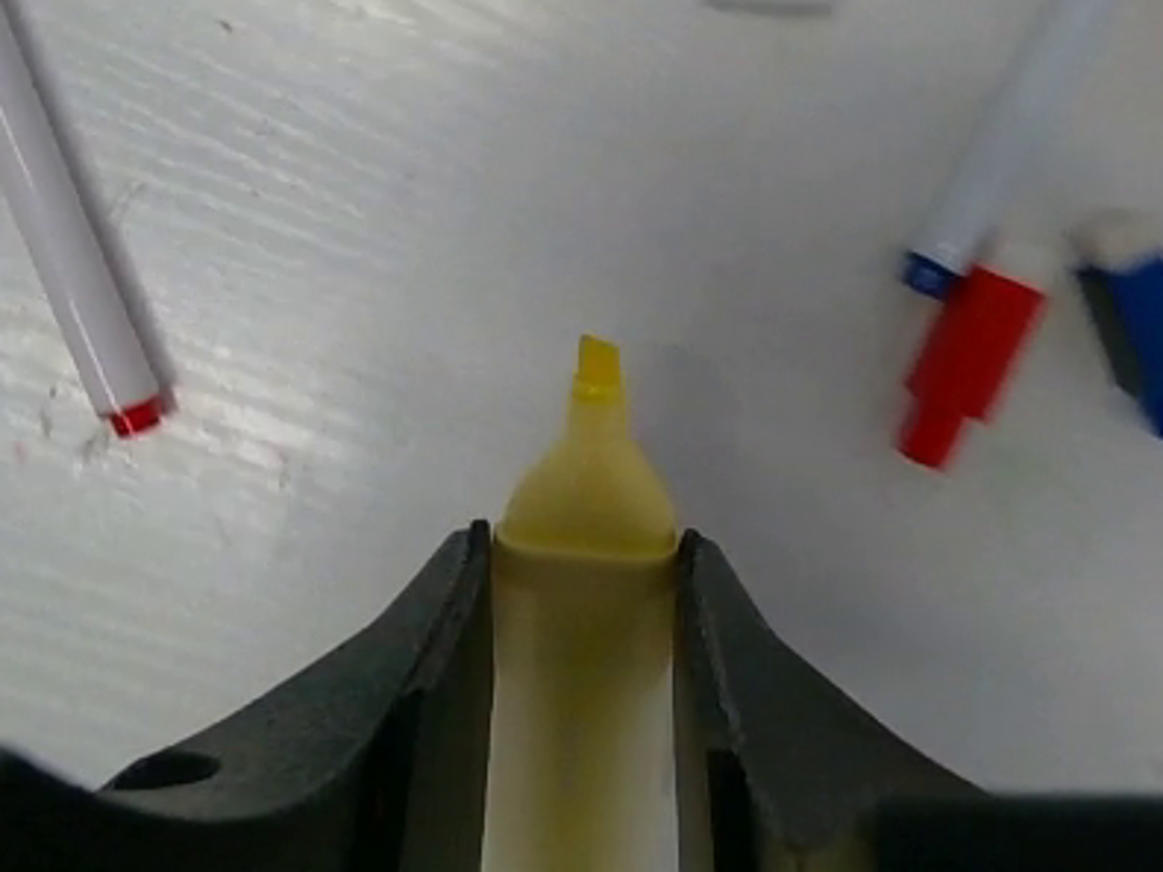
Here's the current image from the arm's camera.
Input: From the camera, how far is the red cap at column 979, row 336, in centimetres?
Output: It's roughly 18.7 cm from the lens.
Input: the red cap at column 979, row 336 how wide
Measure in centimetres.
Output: Looks like 1.5 cm.
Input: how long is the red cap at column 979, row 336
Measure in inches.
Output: I'd put the red cap at column 979, row 336 at 1.3 in.
